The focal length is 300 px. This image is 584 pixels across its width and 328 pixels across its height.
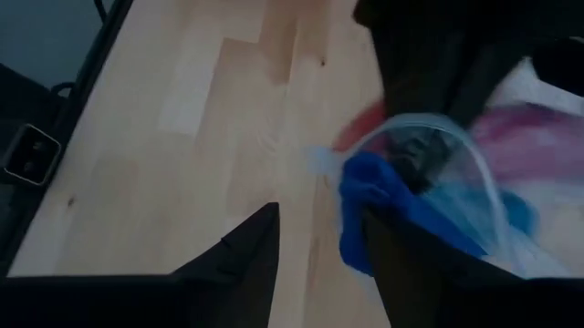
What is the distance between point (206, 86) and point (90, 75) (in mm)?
120

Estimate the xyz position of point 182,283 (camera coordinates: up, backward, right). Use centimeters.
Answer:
(-1.4, -3.5, -1.3)

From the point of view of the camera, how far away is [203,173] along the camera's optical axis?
29.0 centimetres

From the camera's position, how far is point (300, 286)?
264mm

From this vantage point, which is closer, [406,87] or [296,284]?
[406,87]

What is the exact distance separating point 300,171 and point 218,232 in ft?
0.326

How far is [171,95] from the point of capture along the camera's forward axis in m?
0.316

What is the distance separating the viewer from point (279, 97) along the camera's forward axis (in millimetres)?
335

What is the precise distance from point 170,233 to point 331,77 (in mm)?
245

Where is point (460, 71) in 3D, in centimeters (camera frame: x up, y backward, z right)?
(3.1, -9.8, 5.5)

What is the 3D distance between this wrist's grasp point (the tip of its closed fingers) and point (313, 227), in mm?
181

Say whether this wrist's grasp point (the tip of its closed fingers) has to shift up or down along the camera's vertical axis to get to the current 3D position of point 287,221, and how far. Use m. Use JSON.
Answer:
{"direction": "down", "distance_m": 0.035}

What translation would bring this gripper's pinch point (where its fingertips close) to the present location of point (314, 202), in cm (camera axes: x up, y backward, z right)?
(-1.8, -18.6, 0.8)

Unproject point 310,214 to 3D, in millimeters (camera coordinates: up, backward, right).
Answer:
(-48, -290, 15)

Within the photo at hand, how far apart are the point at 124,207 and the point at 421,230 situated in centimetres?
26.6

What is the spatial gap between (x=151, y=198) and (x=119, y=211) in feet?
0.094

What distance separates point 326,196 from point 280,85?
0.139m

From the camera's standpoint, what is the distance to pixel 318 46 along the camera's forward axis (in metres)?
0.372

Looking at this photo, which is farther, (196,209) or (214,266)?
(196,209)

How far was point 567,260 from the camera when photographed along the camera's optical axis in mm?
311

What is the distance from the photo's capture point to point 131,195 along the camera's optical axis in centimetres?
27.2

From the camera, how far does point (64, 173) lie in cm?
27.0

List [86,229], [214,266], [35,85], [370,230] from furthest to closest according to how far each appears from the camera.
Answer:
[35,85] → [86,229] → [370,230] → [214,266]

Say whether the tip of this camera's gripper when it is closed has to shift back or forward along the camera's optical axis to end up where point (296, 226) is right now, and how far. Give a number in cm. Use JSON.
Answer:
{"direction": "forward", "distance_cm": 17.4}

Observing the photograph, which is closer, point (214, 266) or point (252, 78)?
point (214, 266)

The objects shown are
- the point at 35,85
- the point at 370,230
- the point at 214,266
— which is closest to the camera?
the point at 214,266

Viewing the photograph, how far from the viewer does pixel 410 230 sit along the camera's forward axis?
0.081 meters
